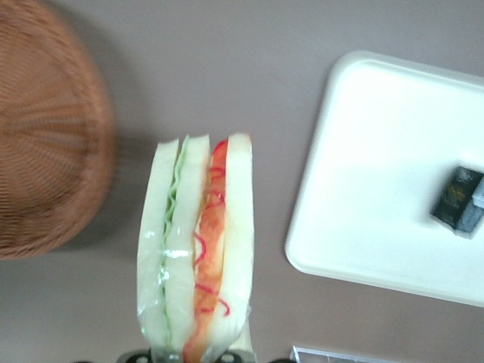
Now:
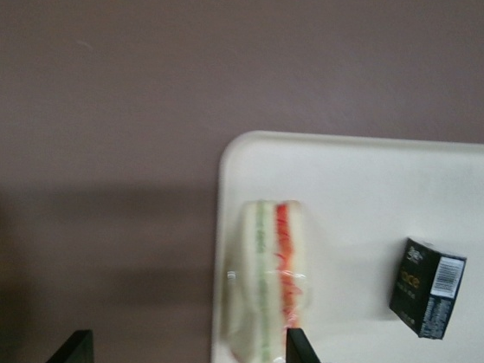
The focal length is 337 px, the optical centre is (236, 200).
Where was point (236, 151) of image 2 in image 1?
[344, 68]
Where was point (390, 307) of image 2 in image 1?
[431, 213]
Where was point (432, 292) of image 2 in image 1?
[475, 203]
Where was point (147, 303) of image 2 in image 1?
hidden
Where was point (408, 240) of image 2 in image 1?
[459, 167]
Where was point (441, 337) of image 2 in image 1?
[471, 237]
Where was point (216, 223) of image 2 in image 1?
[314, 126]
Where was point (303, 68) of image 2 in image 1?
[416, 5]
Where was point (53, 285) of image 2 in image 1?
hidden
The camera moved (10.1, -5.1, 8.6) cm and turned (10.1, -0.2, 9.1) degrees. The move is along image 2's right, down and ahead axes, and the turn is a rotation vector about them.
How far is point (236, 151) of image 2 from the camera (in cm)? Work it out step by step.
In image 1: (344, 68)
Lens distortion: small
Corrected for the turn = (344, 68) rotated by (-10.1, 0.2, -9.1) degrees = (323, 118)
Disparity in x = 323 - 236 = 87 px
Pixels from centre = 323 - 236 = 87 px
Depth = (focal length * move right - pixels from centre * move ahead) / disparity = (337 * 10.1 - 87 * 8.6) / 87 = (3403.7 - 748.2) / 87 = 2655.5 / 87 = 30.5 cm
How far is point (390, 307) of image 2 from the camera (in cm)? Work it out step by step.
In image 1: (431, 213)
Lens distortion: small
Corrected for the turn = (431, 213) rotated by (-10.1, 0.2, -9.1) degrees = (440, 241)
Disparity in y = 241 - 307 = -66 px
Pixels from centre = 241 - 200 = 41 px
Depth = (focal length * move down - pixels from centre * move ahead) / disparity = (337 * (-5.1) - 41 * 8.6) / (-66) = (-1718.7 - 352.6) / (-66) = -2071.3 / (-66) = 31.4 cm
